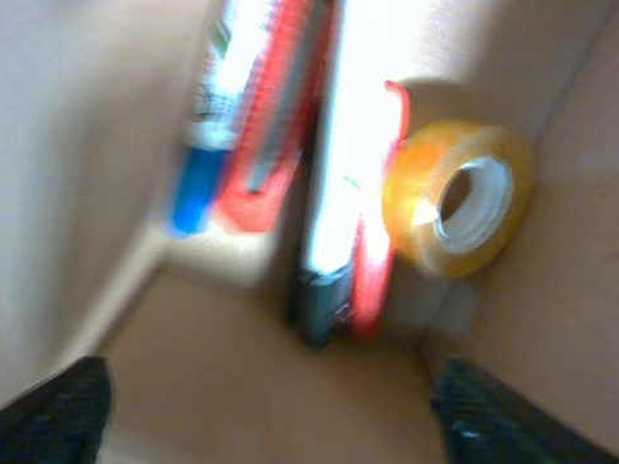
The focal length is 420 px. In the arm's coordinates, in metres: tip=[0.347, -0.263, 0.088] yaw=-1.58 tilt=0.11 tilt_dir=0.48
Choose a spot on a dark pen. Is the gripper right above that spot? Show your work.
Dark pen: pixel (319, 290)
Spot straight below the gripper: (276, 238)
Gap right in the picture ~ 0.017 m
Gap up in the picture ~ -0.011 m
Picture right, in the arm's axes = (cos(yaw), sin(yaw)) = (cos(-1.58), sin(-1.58)) = (-0.009, -1.000)
Picture up, in the arm's axes = (-sin(yaw), cos(yaw)) = (1.000, -0.009)
Move = gap right * picture right + gap up * picture up = 0.017 * (-0.009, -1.000) + (-0.011) * (1.000, -0.009) = (-0.011, -0.017) m
New position = tip + move = (0.347, -0.263) + (-0.011, -0.017) = (0.336, -0.280) m
Length of the move = sqrt((-0.011)**2 + (-0.017)**2) = 0.02025 m
Lined up (within 0.02 m)? 0.02025 >= 0.02, so no
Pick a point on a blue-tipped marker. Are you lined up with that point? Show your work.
Blue-tipped marker: pixel (196, 193)
Spot straight below the gripper: (276, 238)
Gap right in the picture ~ -0.030 m
Gap up in the picture ~ 0.023 m
Picture right, in the arm's axes = (cos(yaw), sin(yaw)) = (cos(-1.58), sin(-1.58)) = (-0.009, -1.000)
Picture up, in the arm's axes = (-sin(yaw), cos(yaw)) = (1.000, -0.009)
Move = gap right * picture right + gap up * picture up = -0.030 * (-0.009, -1.000) + 0.023 * (1.000, -0.009) = (0.023, 0.030) m
New position = tip + move = (0.347, -0.263) + (0.023, 0.030) = (0.370, -0.233) m
Length of the move = sqrt(0.023**2 + 0.030**2) = 0.038 m
Lined up (within 0.02 m)? 0.038 >= 0.02, so no
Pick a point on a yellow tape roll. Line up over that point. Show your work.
Yellow tape roll: pixel (458, 193)
Spot straight below the gripper: (276, 238)
Gap right in the picture ~ 0.072 m
Gap up in the picture ~ 0.022 m
Picture right, in the arm's axes = (cos(yaw), sin(yaw)) = (cos(-1.58), sin(-1.58)) = (-0.009, -1.000)
Picture up, in the arm's axes = (-sin(yaw), cos(yaw)) = (1.000, -0.009)
Move = gap right * picture right + gap up * picture up = 0.072 * (-0.009, -1.000) + 0.022 * (1.000, -0.009) = (0.021, -0.072) m
New position = tip + move = (0.347, -0.263) + (0.021, -0.072) = (0.368, -0.335) m
Length of the move = sqrt(0.021**2 + (-0.072)**2) = 0.075 m
Already lined up (within 0.02 m)? 0.075 >= 0.02, so no
